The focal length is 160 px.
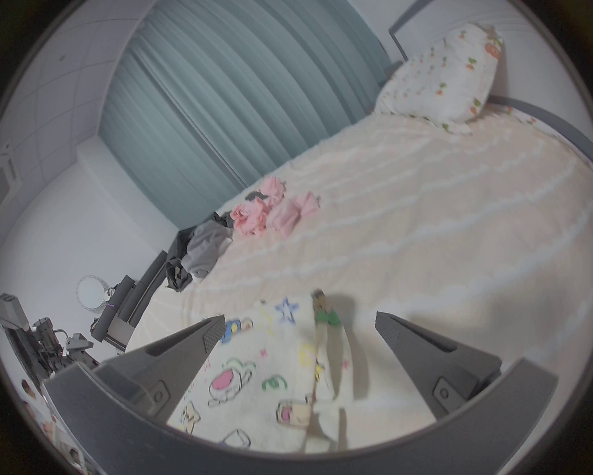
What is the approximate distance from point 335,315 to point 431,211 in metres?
0.17

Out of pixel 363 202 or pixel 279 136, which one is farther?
pixel 279 136

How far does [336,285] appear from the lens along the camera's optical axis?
0.585ft

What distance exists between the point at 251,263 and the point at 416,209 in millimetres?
313

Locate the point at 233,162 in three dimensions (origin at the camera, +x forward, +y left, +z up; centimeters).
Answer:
(144.0, 62.3, 74.9)

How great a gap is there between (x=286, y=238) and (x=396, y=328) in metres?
0.27

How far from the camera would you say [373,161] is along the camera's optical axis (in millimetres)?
336

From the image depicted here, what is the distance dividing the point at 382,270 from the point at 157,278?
2740mm

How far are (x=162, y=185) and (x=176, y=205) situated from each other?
0.36m

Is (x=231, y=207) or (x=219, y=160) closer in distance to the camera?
(x=231, y=207)

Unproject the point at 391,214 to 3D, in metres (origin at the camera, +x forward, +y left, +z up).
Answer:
(0.200, -0.131, 0.032)

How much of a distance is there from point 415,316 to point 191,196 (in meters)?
2.32

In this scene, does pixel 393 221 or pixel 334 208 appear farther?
pixel 334 208

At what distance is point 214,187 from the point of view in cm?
166.5

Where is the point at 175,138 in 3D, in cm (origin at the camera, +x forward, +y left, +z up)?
(129.1, 130.5, 107.2)

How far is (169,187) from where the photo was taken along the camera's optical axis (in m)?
1.76

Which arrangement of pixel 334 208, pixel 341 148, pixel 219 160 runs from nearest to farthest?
pixel 334 208 → pixel 341 148 → pixel 219 160

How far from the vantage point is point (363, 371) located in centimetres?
10.1

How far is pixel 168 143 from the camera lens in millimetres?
1336

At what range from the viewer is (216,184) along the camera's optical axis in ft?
5.36

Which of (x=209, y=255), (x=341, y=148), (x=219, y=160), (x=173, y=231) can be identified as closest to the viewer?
(x=209, y=255)

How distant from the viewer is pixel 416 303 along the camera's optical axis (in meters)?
0.11

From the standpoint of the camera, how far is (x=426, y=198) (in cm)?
17.9
